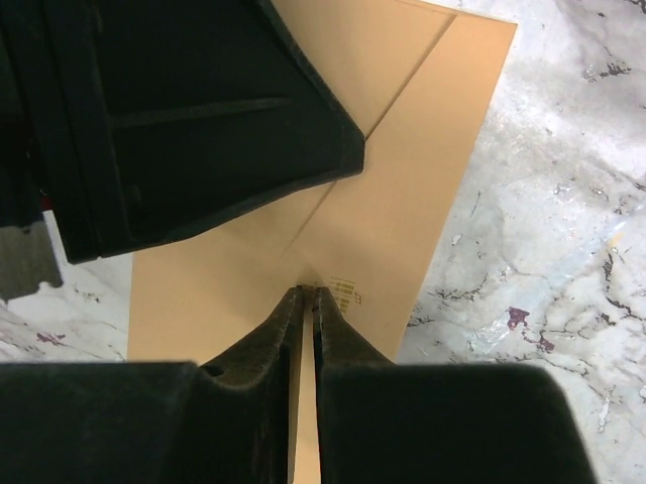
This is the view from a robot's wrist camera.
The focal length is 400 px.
Query: is it lined up with the envelope at column 404, row 202 within 3 centimeters or not
True or false?
Result: false
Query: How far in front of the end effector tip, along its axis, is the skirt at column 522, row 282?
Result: not in the image
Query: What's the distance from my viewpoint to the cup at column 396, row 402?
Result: not visible
